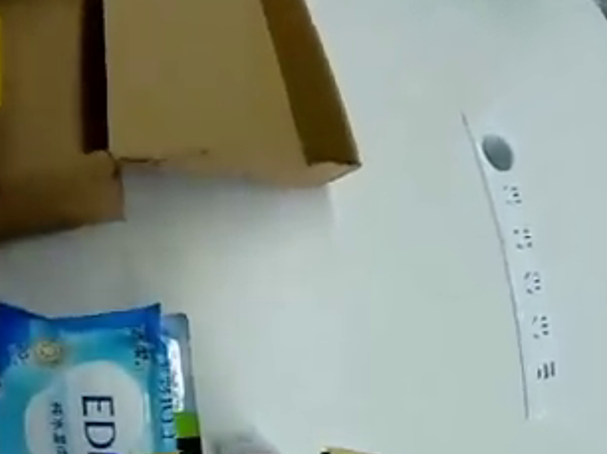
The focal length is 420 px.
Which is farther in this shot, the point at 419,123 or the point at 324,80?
the point at 419,123

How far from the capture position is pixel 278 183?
30.4 cm

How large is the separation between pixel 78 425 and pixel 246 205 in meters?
0.183

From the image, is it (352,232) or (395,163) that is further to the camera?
(395,163)

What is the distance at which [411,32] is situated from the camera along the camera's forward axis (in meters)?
0.406

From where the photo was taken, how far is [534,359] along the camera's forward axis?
32.7 cm

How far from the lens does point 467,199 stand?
353 millimetres

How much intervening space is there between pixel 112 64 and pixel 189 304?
157mm

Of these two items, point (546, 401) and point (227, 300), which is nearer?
point (227, 300)

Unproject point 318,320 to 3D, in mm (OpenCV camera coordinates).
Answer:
(11, 63, 281)

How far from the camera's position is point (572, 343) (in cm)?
34.7

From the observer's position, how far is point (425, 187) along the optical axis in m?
0.342

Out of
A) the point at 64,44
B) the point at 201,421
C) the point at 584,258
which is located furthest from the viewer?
the point at 584,258

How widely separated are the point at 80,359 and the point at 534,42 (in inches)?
25.18

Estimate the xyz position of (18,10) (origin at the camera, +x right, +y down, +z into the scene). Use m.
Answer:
(-0.257, -0.217, 0.290)

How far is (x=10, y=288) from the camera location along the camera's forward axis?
0.746 feet

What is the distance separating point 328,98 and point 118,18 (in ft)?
0.506

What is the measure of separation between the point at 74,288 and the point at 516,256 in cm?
36.5

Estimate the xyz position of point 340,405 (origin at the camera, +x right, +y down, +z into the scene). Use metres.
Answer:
(0.027, 0.121, 0.267)

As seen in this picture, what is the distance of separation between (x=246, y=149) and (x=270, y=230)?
6.2cm

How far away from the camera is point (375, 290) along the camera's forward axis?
30.0cm

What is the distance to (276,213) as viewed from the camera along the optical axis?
297 mm

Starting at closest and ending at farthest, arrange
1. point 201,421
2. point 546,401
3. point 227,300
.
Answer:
point 201,421, point 227,300, point 546,401
